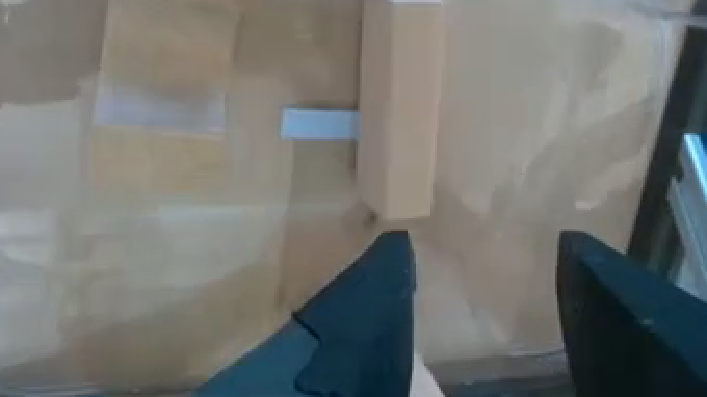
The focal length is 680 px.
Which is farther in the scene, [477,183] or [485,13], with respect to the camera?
[477,183]

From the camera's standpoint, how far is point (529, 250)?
0.255 m

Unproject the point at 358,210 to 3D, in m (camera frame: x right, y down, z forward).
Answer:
(0.002, 0.004, 0.226)

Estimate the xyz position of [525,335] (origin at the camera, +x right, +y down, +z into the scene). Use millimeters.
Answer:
(70, 55, 272)

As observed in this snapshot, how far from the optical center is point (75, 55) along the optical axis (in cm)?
18.1

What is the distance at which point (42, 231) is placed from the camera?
19.7 centimetres

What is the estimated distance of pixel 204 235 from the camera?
0.212m

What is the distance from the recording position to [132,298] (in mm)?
213

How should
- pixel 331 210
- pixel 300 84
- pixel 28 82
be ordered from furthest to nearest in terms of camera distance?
pixel 331 210 > pixel 300 84 > pixel 28 82

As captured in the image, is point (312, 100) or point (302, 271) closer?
point (312, 100)

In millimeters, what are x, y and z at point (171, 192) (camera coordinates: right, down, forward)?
(-53, -2, 204)

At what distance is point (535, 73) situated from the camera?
0.227 metres

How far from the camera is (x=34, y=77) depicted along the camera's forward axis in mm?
180

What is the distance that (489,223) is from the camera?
24.5 cm

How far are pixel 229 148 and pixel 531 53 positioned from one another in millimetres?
105

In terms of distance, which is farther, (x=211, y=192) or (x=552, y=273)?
(x=552, y=273)

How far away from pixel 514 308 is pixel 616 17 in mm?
117

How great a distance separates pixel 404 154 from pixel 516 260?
7.6cm

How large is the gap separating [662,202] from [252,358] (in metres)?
0.233

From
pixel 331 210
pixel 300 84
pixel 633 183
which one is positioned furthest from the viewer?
pixel 633 183

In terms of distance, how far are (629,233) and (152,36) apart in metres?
0.195

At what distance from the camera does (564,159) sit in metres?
0.245

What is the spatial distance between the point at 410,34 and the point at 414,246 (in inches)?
3.15
